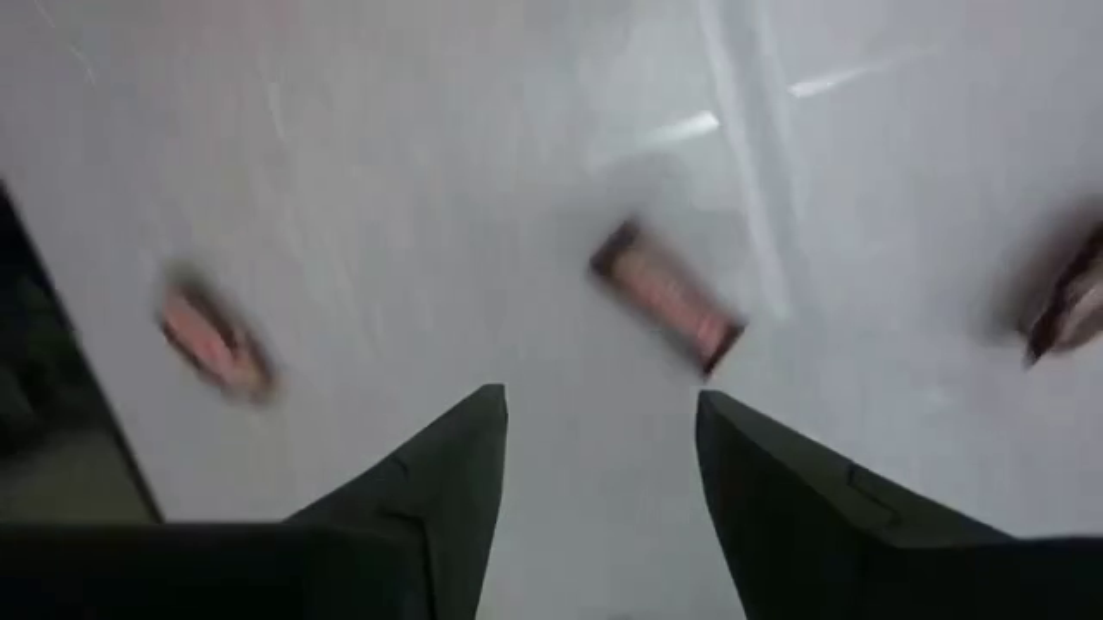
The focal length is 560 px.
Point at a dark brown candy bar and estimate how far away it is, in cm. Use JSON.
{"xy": [648, 278], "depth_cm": 28.1}
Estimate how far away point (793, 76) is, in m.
0.265
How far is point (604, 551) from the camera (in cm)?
34.0
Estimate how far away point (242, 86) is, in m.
0.306
